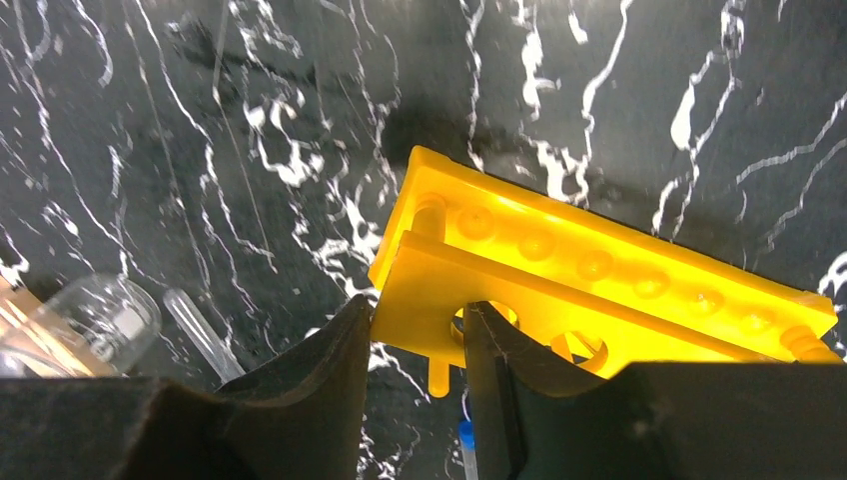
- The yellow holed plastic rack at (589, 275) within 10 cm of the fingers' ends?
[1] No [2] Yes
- [2] Yes
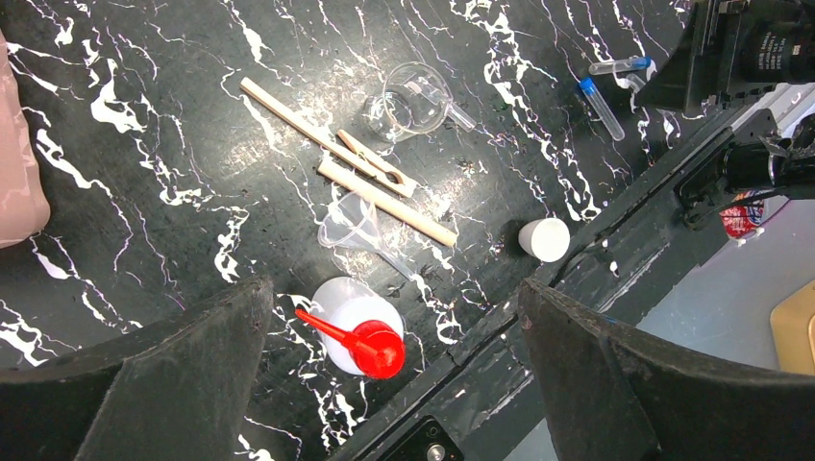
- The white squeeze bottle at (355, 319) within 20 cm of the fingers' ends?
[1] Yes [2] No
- [1] Yes
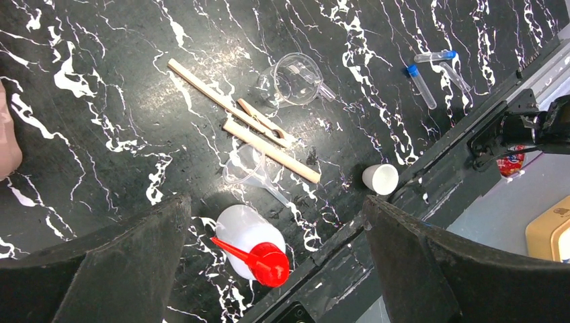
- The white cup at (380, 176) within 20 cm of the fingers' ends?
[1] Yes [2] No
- [2] No
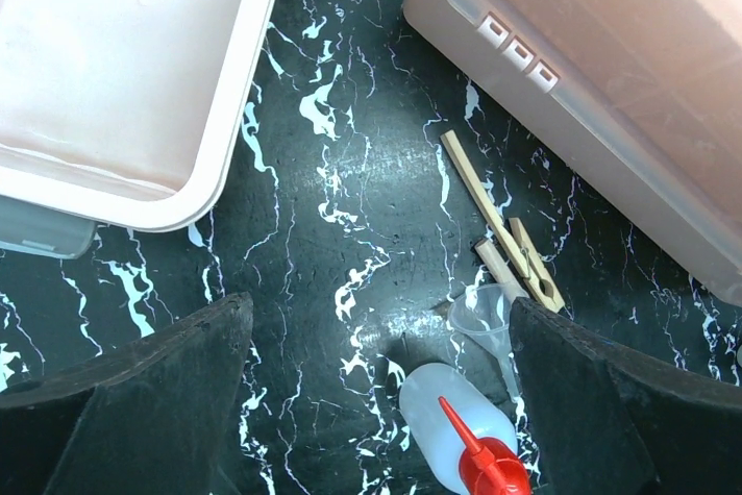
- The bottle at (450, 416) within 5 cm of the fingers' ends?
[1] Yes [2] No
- [2] No
